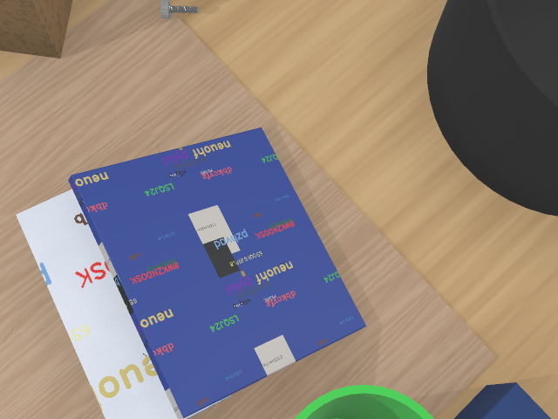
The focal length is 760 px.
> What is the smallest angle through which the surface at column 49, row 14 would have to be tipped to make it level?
90 degrees
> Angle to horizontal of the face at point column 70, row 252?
0 degrees
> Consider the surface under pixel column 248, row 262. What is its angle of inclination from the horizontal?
28 degrees
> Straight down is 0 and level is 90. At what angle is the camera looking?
15 degrees
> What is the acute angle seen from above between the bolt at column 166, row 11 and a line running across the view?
0 degrees
